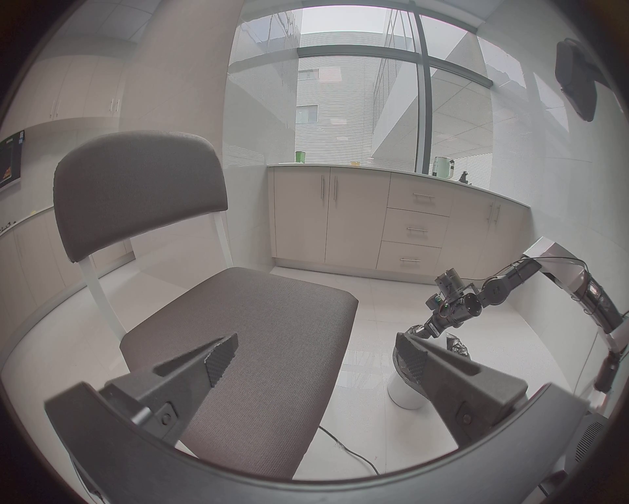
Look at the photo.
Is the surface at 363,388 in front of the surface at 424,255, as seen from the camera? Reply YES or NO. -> YES
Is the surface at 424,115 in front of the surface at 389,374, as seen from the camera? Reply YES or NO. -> NO
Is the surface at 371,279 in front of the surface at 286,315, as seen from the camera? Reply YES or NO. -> NO
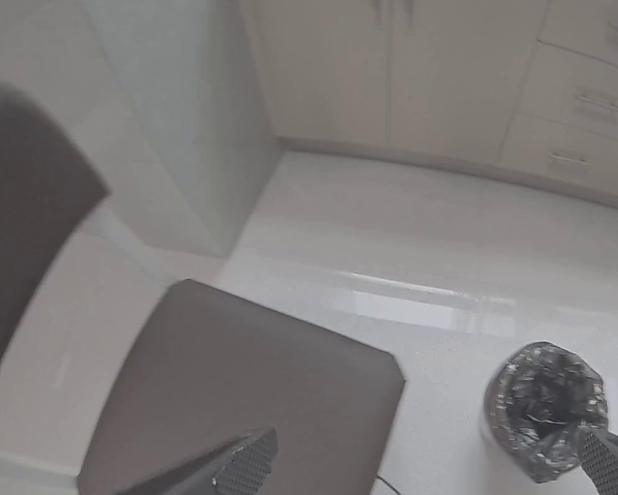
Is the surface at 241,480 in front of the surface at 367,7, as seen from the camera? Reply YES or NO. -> YES
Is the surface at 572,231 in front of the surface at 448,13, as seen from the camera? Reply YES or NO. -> NO
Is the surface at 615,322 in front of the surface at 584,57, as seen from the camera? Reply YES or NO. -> NO
